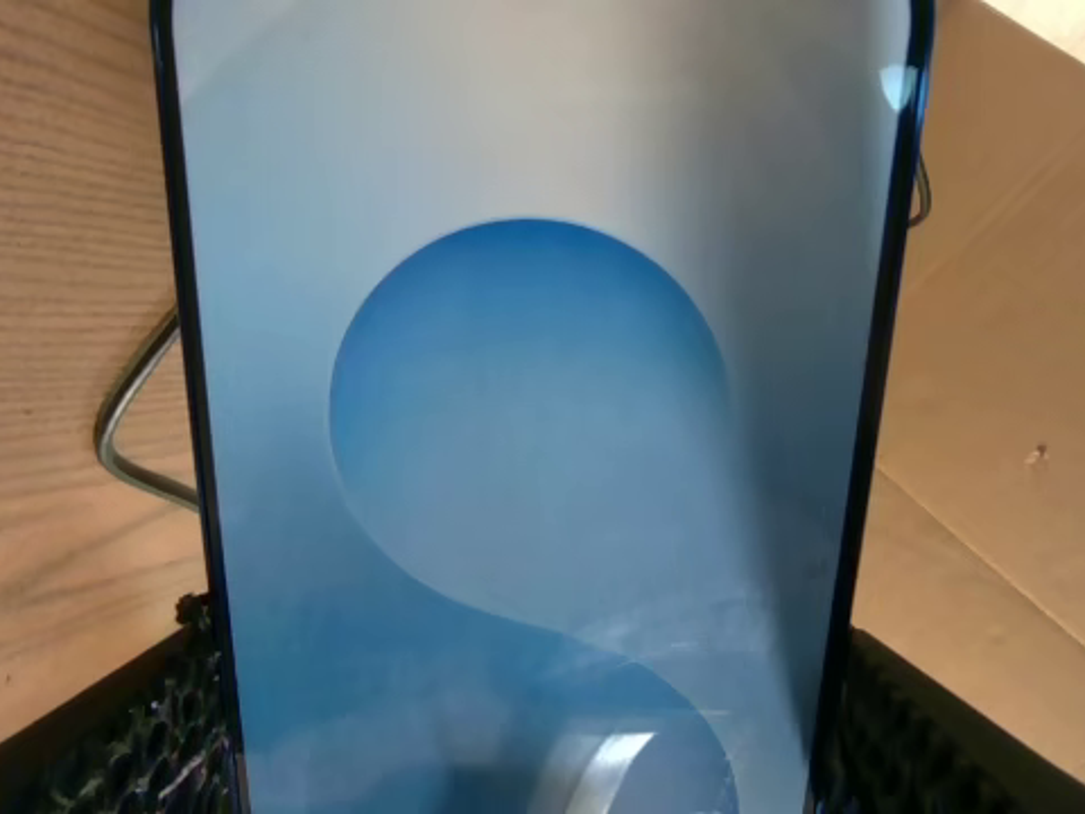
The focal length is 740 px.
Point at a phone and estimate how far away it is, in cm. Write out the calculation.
Location: (539, 206)
Opposite edges: (193, 407), (878, 407)
Size in pixels = 878 − 193 = 685 px
True size ≈ 7.2 cm
Depth = focal length × true size ÷ size in pixels = 740 × 7.2 ÷ 685 = 7.8 cm
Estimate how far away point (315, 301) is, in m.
0.075
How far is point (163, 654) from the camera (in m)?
0.081
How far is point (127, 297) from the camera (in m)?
0.202
